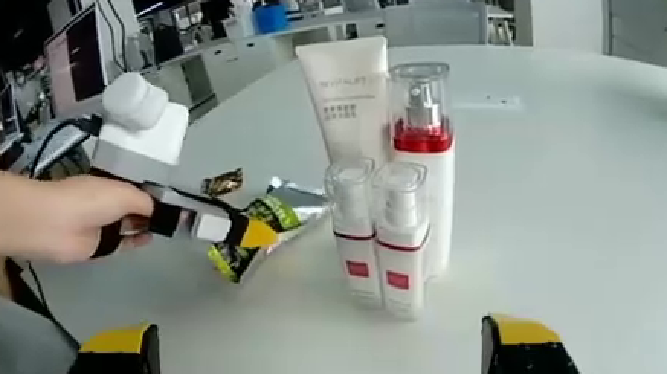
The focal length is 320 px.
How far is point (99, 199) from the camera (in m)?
0.182
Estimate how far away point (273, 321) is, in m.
0.240
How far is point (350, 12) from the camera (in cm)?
284.5
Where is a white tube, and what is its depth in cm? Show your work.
Position in the image: (344, 72)
Endpoints: (314, 107), (386, 99)
Span in the image = √((386 − 314)² + (107 − 99)²) = 72 px
Physical span ≈ 4.8 cm
Depth = focal length × physical span ÷ span in the image = 320 × 4.8 ÷ 72 = 21.3 cm
